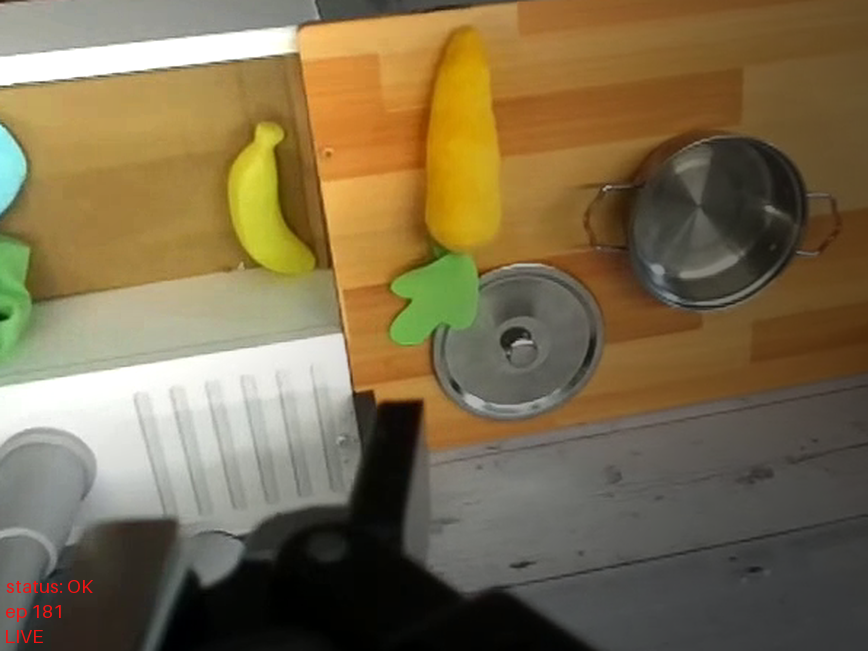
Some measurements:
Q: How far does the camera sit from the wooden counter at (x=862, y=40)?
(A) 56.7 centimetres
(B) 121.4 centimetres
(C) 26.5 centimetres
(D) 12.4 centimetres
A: (A)
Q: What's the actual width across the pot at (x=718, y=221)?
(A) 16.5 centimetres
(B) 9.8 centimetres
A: (B)
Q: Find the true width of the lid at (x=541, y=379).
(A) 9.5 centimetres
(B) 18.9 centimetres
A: (A)
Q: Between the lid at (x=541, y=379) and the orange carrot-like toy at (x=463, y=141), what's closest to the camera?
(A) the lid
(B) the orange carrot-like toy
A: (B)
